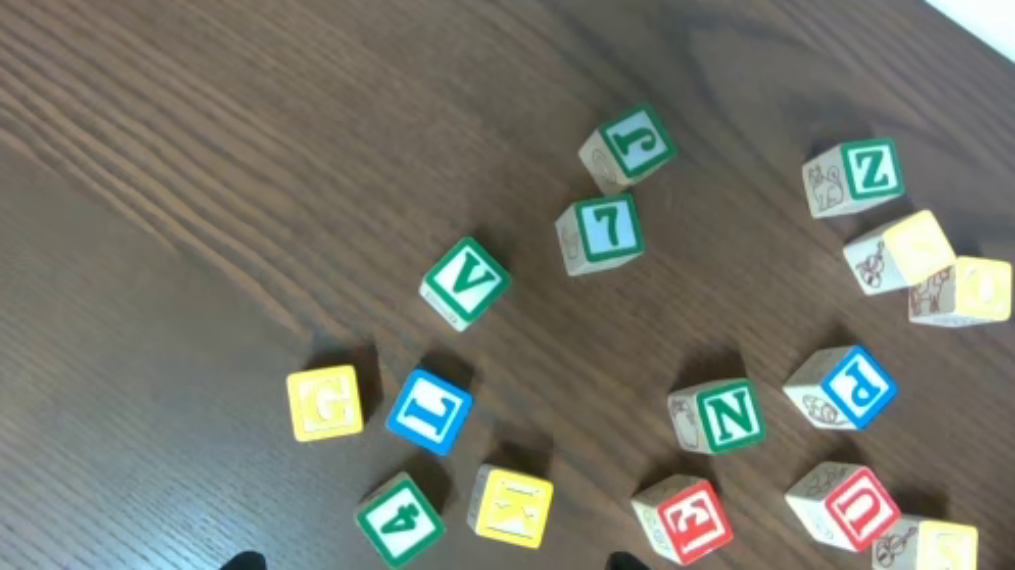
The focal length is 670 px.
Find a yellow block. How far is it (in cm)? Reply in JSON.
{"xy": [321, 389], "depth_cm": 29.3}
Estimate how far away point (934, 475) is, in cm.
34.7
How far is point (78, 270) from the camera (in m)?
0.318
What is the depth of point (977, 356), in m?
0.355
